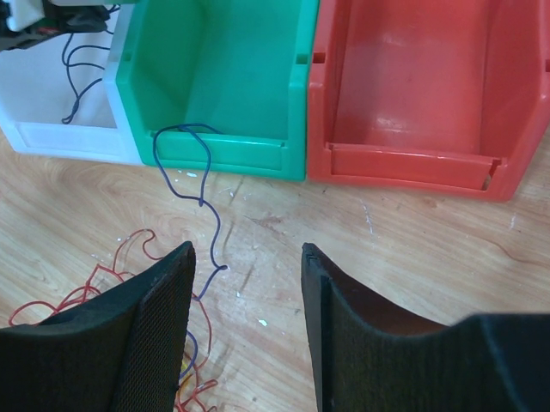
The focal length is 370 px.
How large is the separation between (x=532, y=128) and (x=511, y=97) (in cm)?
3.0

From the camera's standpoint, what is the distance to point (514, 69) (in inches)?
8.21

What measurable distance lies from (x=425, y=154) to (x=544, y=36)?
77 millimetres

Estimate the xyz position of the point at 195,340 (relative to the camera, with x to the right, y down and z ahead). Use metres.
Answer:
(-0.057, 0.097, 0.265)

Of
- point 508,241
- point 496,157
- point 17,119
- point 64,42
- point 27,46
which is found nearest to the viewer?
point 27,46

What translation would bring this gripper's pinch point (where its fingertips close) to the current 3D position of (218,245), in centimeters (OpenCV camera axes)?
(-3.2, 1.1, 12.7)

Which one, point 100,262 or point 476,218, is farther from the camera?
point 100,262

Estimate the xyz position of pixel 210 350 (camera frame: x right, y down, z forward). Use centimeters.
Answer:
(-4.6, 10.3, 26.1)

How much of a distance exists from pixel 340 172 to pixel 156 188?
151 mm

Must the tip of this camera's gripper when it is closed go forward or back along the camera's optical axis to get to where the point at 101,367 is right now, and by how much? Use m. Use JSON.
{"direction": "back", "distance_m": 0.088}

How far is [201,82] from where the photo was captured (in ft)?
0.995

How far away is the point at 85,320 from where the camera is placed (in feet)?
0.232

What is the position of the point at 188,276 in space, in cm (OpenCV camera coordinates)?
(-3.1, 2.5, 13.1)

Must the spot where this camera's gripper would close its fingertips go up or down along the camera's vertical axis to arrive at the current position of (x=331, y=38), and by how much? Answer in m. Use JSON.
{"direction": "up", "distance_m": 0.113}

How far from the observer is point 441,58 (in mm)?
269

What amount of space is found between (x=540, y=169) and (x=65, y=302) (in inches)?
14.14

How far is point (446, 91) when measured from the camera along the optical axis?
0.865 feet

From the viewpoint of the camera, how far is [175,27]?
269 millimetres

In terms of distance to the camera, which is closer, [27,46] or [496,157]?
[27,46]

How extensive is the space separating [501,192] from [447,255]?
0.053 metres

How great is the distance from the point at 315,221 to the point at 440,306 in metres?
0.098

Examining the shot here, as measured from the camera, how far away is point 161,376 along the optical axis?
0.096 m

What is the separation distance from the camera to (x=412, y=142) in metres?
0.261

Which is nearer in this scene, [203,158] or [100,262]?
[203,158]

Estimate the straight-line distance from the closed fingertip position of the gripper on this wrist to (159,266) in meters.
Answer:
0.044

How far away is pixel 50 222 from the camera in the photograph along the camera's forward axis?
31.0 centimetres

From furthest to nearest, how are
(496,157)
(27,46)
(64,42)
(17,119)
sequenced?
(64,42) → (17,119) → (496,157) → (27,46)
